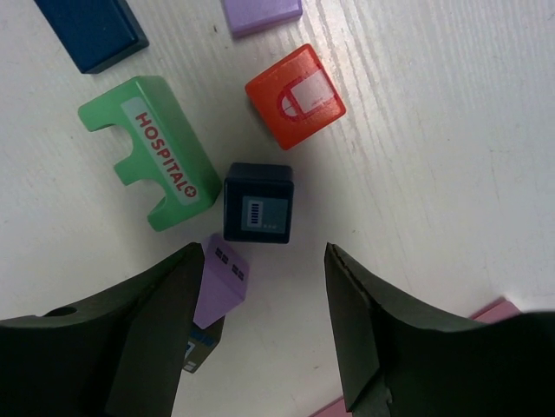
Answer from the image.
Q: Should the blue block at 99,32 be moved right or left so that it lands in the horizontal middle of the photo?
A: right
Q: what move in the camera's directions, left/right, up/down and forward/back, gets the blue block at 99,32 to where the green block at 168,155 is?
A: right by 2.7 centimeters / down by 4.9 centimeters / forward by 0.3 centimeters
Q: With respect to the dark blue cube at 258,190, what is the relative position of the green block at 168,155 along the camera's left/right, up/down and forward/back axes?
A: left by 3.6 centimeters / up by 1.4 centimeters / back by 0.6 centimeters
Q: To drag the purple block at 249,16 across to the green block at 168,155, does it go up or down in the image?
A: down
